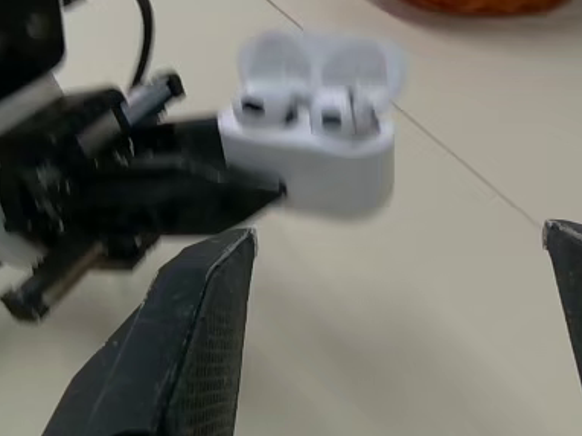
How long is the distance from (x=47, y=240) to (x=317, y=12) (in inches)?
16.57

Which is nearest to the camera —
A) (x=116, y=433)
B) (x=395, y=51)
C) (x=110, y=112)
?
(x=116, y=433)

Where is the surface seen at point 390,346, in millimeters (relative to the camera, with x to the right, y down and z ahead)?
(49, 62, 287)

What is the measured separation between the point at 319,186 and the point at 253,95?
3.4 centimetres

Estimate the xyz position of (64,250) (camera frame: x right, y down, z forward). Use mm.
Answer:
(-78, 11, 215)

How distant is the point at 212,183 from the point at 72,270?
0.07 meters

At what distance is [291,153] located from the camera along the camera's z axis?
0.18 m

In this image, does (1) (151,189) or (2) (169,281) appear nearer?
(2) (169,281)

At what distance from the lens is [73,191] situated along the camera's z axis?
8.31 inches

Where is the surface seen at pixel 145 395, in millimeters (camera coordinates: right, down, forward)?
(-15, 18, 63)

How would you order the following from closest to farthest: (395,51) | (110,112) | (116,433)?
(116,433) → (395,51) → (110,112)

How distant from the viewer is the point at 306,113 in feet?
0.58

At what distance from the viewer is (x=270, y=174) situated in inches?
7.29

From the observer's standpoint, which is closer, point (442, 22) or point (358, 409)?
point (358, 409)

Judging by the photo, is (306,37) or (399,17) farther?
(399,17)

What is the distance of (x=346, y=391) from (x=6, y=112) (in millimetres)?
179

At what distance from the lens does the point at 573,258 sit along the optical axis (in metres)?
0.09

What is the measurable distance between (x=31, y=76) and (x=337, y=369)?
17.8cm

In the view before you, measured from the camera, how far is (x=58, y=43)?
21.6 cm

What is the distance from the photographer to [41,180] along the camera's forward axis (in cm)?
20.8

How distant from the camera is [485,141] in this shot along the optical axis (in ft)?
1.32

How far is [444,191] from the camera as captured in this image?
0.37m

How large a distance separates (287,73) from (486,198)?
0.716 feet
